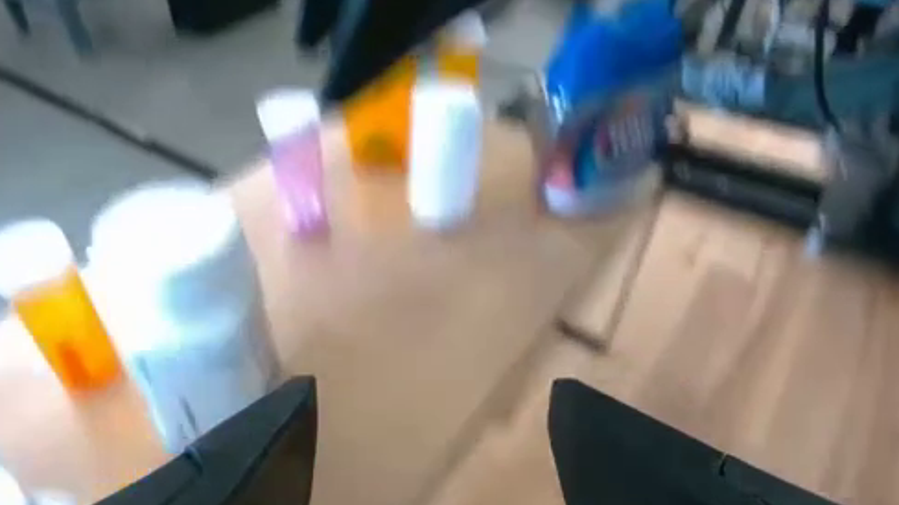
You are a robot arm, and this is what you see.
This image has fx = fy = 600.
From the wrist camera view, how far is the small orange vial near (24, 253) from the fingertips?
Approx. 16.2 cm
